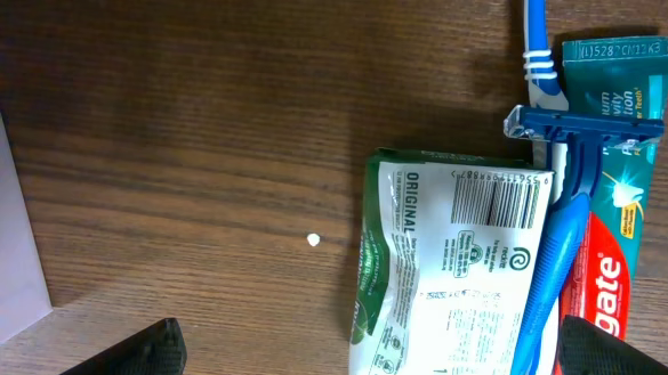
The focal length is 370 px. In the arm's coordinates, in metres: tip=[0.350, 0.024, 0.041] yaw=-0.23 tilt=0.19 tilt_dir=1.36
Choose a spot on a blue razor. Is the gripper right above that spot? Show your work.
Blue razor: at (589, 132)
Where the gripper would land: (362, 280)
Error right in the picture ~ 0.067 m
Error up in the picture ~ 0.052 m
Picture right, in the arm's axes = (cos(yaw), sin(yaw)) = (cos(-0.23), sin(-0.23)) = (0.974, -0.228)
Picture up, in the arm's axes = (-sin(yaw), cos(yaw)) = (0.228, 0.974)
Move = error right * picture right + error up * picture up = 0.067 * (0.974, -0.228) + 0.052 * (0.228, 0.974) = (0.077, 0.035) m
Goal = tip + move = (0.350, 0.024) + (0.077, 0.035) = (0.427, 0.059) m
Distance to move = sqrt(0.077**2 + 0.035**2) = 0.085 m
Lined up (within 0.02 m)? 0.085 >= 0.02, so no
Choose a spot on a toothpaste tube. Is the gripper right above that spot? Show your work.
Toothpaste tube: at (618, 68)
Where the gripper would land: (362, 280)
Error right in the picture ~ 0.083 m
Error up in the picture ~ 0.071 m
Picture right, in the arm's axes = (cos(yaw), sin(yaw)) = (cos(-0.23), sin(-0.23)) = (0.974, -0.228)
Picture up, in the arm's axes = (-sin(yaw), cos(yaw)) = (0.228, 0.974)
Move = error right * picture right + error up * picture up = 0.083 * (0.974, -0.228) + 0.071 * (0.228, 0.974) = (0.097, 0.050) m
Goal = tip + move = (0.350, 0.024) + (0.097, 0.050) = (0.447, 0.074) m
Distance to move = sqrt(0.097**2 + 0.050**2) = 0.109 m
Lined up (within 0.02 m)? 0.109 >= 0.02, so no
